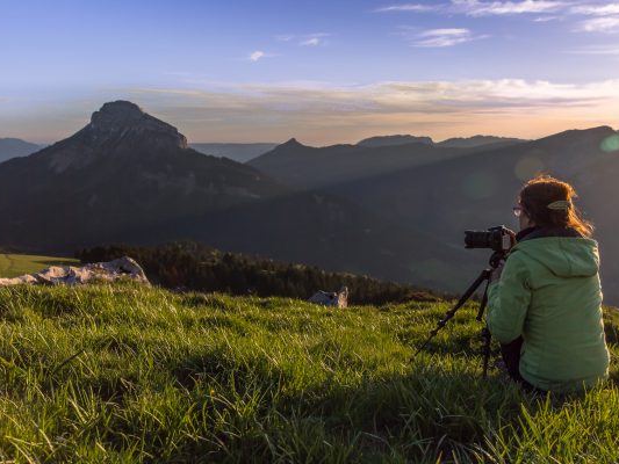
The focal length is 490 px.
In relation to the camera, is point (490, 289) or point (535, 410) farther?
point (490, 289)

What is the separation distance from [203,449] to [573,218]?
4.25 meters

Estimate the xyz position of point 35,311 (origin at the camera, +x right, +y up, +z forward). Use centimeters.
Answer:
(-418, -122, 751)

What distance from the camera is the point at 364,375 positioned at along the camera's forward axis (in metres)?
4.70

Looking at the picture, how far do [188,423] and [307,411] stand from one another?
93 centimetres

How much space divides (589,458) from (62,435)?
10.8 ft

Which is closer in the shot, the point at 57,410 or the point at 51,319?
the point at 57,410

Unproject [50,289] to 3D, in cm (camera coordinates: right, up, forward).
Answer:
(-451, -100, 856)

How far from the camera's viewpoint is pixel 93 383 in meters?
4.11

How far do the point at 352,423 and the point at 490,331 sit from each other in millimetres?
2168

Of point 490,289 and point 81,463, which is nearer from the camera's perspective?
point 81,463

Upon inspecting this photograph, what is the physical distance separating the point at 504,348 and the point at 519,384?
1238 mm

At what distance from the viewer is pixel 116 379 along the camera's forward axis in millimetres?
4140

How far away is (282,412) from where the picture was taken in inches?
149

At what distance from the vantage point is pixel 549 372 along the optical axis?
466 centimetres

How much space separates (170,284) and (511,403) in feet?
107

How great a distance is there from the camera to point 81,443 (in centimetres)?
301

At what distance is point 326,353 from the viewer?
18.0ft

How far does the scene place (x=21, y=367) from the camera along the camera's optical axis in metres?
4.53

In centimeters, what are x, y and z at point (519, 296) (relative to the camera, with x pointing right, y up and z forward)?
(206, -63, 470)

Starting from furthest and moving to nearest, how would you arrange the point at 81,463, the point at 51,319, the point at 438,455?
the point at 51,319, the point at 438,455, the point at 81,463

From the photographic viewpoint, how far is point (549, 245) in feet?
15.4

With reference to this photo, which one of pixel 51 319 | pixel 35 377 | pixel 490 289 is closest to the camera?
pixel 35 377
